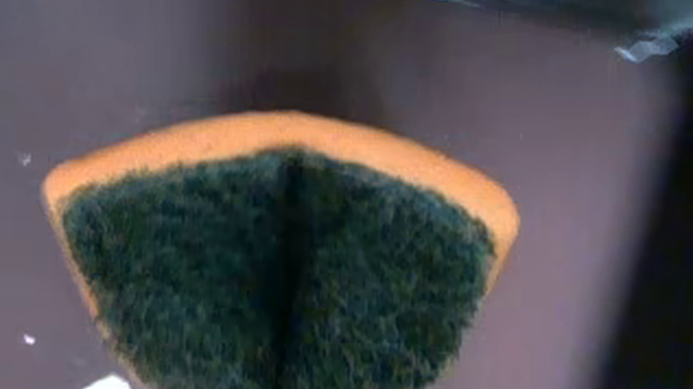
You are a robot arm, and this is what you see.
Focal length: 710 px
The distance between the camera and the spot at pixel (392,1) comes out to 17.5 cm.
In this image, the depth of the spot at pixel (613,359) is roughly 18.2 cm.
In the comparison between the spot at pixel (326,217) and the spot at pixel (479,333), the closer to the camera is the spot at pixel (326,217).
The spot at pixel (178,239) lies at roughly 8.3 cm from the camera.
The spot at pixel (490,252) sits 8.6 cm from the camera.
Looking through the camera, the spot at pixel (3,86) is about 16.8 cm away.
